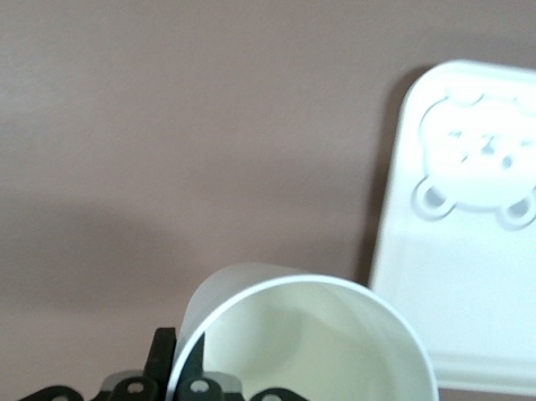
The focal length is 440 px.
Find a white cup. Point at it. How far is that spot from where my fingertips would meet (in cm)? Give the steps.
Where the fingertips would meet: at (178, 369), depth ~ 16.4 cm
White cup: at (316, 335), depth ~ 18.6 cm
Ahead = object depth - fingertip depth = 18.6 - 16.4 = 2.2 cm
Right of the fingertips ~ 5.7 cm
Down from the fingertips ~ -0.7 cm
Total distance = sqrt(ahead**2 + right**2 + down**2) = sqrt(2.2**2 + 5.7**2 + (-0.7)**2) = 6.1 cm
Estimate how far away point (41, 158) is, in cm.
28.4
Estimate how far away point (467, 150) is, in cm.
29.5
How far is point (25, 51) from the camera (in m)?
0.274
